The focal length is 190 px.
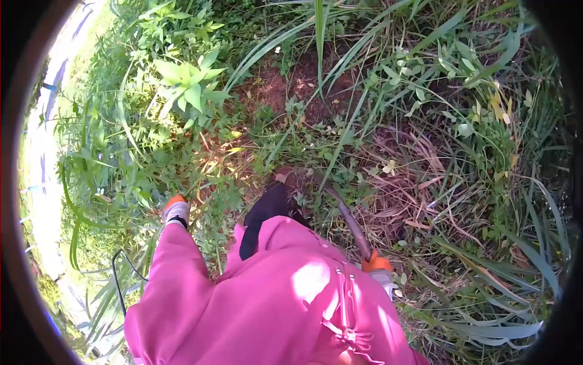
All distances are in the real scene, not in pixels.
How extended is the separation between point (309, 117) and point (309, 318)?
44.90 inches

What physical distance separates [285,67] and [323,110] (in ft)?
1.242

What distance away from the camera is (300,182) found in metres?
1.157

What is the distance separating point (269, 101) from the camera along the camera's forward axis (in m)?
1.071

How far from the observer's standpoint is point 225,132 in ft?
2.326

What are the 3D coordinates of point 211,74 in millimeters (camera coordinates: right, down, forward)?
(-191, -227, 317)

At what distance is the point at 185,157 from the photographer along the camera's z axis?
76.8cm

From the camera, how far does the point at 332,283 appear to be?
0.209 m

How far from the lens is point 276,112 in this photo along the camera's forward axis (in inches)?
43.45

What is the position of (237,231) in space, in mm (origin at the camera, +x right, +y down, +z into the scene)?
(-146, 117, 401)

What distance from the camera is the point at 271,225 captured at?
0.435 meters

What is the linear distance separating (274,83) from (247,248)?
101.7cm

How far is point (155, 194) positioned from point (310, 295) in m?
0.999

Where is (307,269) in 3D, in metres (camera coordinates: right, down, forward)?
(0.007, 0.112, 0.217)

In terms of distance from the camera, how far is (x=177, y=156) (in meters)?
0.663

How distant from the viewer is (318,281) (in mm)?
206
